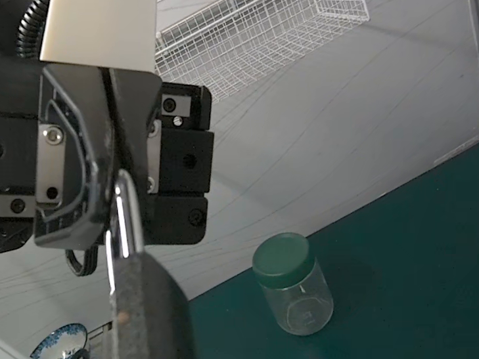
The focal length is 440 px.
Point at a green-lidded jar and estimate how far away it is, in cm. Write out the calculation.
Pixel: (286, 269)
Edges: (265, 297), (321, 271)
Apparent span = sqrt((321 - 265)^2 + (297 - 271)^2) = 62 px
Real span: about 7.9 cm
Depth = focal length * real span / apparent span = 440 * 7.9 / 62 = 56.1 cm
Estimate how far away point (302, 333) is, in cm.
60.8
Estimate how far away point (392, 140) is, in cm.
78.6
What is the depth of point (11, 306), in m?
0.789
